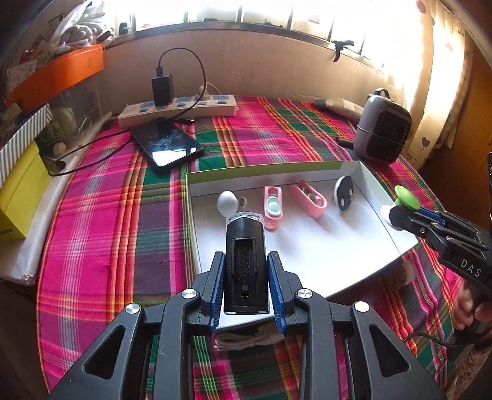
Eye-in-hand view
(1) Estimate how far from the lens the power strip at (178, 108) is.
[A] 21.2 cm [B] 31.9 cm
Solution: [B] 31.9 cm
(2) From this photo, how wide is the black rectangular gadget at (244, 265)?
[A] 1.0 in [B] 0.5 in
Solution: [A] 1.0 in
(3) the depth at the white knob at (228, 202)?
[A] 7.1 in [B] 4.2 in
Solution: [A] 7.1 in
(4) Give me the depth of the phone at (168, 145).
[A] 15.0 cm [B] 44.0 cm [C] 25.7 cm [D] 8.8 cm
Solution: [C] 25.7 cm
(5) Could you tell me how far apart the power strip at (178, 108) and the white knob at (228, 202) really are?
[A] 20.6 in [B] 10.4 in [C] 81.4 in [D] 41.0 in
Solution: [B] 10.4 in
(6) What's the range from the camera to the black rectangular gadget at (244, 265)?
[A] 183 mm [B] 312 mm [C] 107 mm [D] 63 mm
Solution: [C] 107 mm
